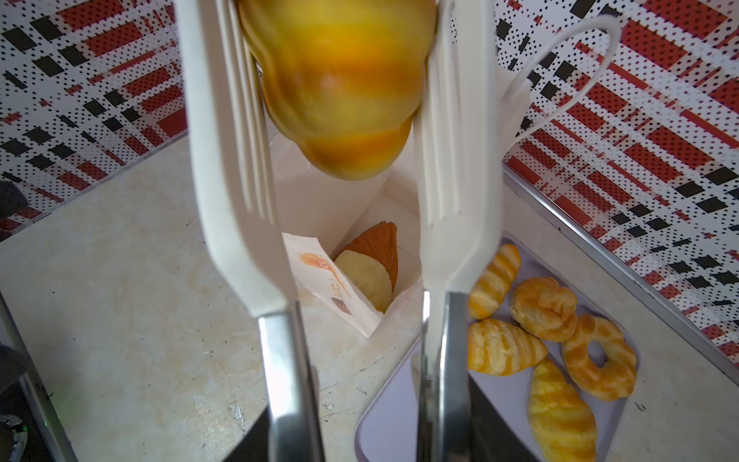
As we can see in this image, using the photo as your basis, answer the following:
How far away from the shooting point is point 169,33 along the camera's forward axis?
1.371 ft

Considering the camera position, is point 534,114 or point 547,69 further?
point 534,114

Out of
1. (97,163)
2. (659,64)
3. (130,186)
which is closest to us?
(659,64)

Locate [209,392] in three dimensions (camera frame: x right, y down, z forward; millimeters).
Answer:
(-217, 206, 340)

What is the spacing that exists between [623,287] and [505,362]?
0.29m

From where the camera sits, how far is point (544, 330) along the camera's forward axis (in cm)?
36.2

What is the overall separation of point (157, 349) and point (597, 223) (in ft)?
2.43

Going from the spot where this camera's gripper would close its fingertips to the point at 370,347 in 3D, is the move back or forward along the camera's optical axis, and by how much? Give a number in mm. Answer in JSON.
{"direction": "forward", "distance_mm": 279}

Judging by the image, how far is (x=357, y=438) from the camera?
0.33 meters

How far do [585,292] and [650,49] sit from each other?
12.74 inches

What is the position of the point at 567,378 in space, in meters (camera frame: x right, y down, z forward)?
(0.279, 0.207, 0.375)

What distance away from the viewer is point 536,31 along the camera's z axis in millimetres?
369

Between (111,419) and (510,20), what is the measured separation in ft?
2.42

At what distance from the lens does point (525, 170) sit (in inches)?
20.74

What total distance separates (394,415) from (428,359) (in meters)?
0.34

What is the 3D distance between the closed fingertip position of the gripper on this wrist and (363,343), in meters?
0.30

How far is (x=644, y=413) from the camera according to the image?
36.9cm

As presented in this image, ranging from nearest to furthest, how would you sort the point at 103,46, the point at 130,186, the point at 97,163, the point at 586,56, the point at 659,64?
the point at 659,64, the point at 586,56, the point at 103,46, the point at 130,186, the point at 97,163

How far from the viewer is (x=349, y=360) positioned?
0.36 metres

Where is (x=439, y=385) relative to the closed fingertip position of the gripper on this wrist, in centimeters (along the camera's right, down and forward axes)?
(1.7, -1.4, -3.0)

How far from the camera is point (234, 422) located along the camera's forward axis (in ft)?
1.08

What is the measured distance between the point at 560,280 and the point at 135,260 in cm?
67.2

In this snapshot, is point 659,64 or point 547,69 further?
point 547,69

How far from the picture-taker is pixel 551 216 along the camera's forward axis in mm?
488

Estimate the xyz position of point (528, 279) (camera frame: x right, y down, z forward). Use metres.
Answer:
(0.247, 0.081, 0.417)

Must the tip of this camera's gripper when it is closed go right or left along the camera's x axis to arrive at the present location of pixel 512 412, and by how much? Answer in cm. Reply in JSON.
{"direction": "right", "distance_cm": 19.0}

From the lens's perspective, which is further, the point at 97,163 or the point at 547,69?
the point at 97,163
